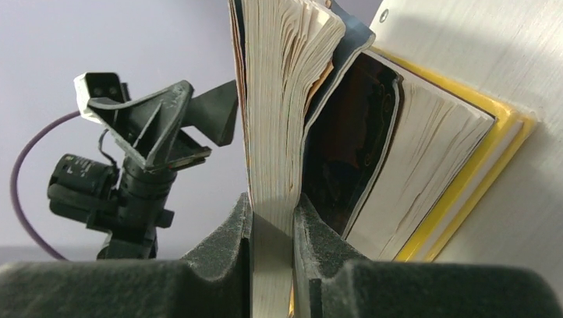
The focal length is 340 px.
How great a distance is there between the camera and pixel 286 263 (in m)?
0.123

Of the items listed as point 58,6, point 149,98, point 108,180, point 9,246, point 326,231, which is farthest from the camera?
point 9,246

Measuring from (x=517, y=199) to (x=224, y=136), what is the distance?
0.285 meters

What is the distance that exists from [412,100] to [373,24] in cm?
20.8

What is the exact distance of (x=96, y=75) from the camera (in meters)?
0.372

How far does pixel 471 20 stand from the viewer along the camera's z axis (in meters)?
0.180

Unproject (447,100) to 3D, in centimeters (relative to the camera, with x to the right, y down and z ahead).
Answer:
(5.9, -2.1, 12.1)

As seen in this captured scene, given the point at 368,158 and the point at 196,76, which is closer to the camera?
the point at 368,158

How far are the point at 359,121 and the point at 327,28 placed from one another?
41mm

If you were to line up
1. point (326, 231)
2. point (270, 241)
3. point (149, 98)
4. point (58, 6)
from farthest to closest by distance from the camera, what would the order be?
point (58, 6) → point (149, 98) → point (270, 241) → point (326, 231)

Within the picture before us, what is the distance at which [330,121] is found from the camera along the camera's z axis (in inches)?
5.69

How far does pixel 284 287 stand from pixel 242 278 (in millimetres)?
60

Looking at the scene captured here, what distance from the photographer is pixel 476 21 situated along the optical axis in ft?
0.577

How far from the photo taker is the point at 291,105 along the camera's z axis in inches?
4.14

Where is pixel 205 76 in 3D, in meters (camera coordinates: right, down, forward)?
(-0.148, -0.159, 0.656)

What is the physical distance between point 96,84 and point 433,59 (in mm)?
340

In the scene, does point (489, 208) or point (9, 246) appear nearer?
point (489, 208)

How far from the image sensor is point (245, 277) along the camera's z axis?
75mm

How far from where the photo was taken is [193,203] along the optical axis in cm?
76.2

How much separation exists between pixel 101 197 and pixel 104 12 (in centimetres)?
39.1

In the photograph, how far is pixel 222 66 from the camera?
652mm

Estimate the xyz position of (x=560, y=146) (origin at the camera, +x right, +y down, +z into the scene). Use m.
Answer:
(0.096, -0.004, 0.116)

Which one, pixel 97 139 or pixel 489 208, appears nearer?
pixel 489 208
